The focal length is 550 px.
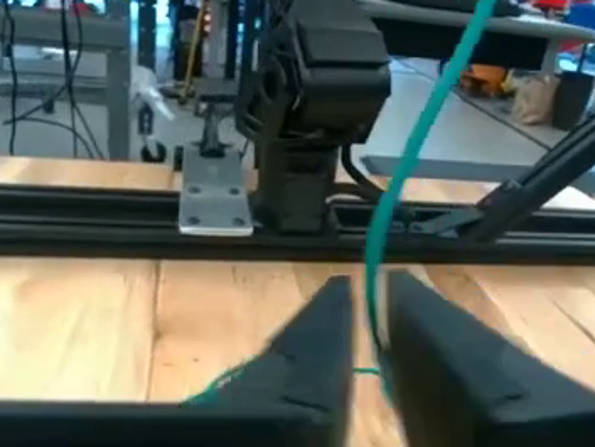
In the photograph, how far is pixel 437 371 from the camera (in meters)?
0.075

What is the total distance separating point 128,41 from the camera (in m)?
1.760

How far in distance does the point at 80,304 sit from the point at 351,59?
0.716ft

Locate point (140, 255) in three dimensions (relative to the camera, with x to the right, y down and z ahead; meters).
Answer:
(-0.105, 0.021, 0.373)

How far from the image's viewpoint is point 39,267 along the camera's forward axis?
35.1 cm

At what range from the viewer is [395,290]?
0.318ft

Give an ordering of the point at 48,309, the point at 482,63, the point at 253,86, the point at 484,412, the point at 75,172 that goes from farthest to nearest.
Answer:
the point at 482,63 → the point at 75,172 → the point at 253,86 → the point at 48,309 → the point at 484,412

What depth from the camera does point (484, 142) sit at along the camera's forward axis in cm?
346.8

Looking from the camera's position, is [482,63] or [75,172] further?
[482,63]

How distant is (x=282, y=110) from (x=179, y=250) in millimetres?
118

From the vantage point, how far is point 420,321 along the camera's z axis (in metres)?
0.082

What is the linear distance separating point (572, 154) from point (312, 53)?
0.697 ft

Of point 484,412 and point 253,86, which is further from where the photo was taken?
point 253,86

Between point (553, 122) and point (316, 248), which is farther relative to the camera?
point (553, 122)

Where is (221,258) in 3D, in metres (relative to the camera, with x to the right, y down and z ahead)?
(-0.052, 0.024, 0.382)

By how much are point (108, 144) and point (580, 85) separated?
11.637ft

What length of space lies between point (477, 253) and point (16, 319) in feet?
1.029

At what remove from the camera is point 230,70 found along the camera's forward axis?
139.95 inches

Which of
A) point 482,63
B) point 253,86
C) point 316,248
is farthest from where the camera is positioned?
point 482,63

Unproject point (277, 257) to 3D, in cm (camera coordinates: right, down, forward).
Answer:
(-1.4, 2.4, 38.9)

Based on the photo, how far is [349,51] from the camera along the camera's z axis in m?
0.336

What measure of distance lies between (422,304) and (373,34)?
0.295 metres

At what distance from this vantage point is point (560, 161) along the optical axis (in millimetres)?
399
